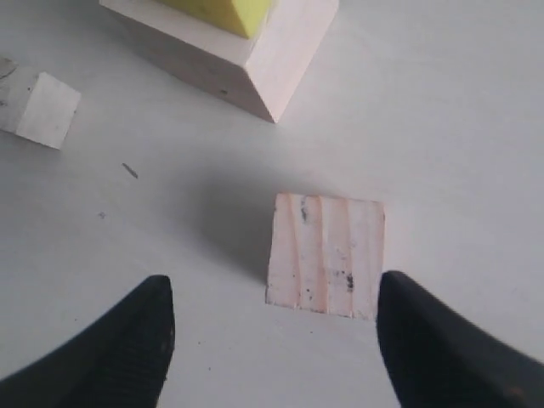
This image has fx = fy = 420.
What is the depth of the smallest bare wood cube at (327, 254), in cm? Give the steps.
Real span ≈ 5.0 cm
Edge pixels: (321, 312), (333, 198)
Apparent span = √((333 − 321)² + (312 − 198)²) = 115 px
Depth = focal length × real span / apparent span = 420 × 5.0 / 115 = 18.3 cm
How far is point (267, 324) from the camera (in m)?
0.236
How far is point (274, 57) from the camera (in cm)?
20.1
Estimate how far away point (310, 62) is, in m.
0.256
